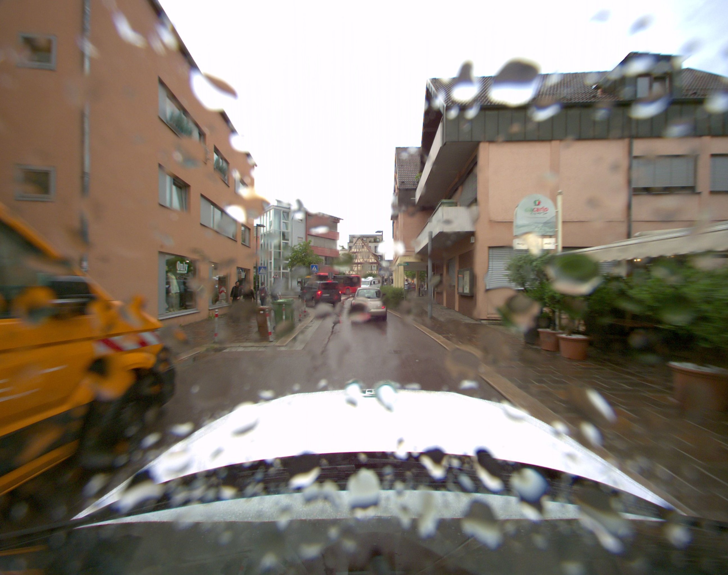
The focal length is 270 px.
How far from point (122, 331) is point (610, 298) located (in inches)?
282

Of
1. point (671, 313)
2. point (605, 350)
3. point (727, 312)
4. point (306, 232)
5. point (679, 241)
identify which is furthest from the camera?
point (306, 232)

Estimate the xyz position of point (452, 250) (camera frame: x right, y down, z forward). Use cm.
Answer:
(466, -193, 1520)

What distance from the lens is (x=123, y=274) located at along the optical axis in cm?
245

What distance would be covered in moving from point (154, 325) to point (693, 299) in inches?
225

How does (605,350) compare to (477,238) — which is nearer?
(605,350)

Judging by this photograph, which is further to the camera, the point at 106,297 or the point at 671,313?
the point at 671,313

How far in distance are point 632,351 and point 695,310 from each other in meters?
4.21

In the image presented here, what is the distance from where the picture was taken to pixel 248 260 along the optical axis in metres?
19.5

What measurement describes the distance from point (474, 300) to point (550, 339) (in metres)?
5.31

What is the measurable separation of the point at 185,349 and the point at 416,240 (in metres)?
17.3

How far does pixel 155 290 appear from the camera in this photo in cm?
265

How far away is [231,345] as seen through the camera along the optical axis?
731 centimetres

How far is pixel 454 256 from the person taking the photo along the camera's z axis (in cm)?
1474

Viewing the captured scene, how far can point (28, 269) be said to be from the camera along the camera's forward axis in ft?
6.15

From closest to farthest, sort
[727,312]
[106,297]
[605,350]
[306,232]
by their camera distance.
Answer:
[106,297]
[727,312]
[605,350]
[306,232]

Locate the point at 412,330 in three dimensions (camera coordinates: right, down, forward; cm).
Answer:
(150, 153, 951)

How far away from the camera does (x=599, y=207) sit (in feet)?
35.2

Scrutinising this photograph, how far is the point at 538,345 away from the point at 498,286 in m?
4.63

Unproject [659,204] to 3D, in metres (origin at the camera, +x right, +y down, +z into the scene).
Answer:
(11.29, -3.12, 10.61)

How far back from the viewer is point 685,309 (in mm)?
3267

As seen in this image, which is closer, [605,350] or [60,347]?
[60,347]

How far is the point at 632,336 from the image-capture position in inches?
244
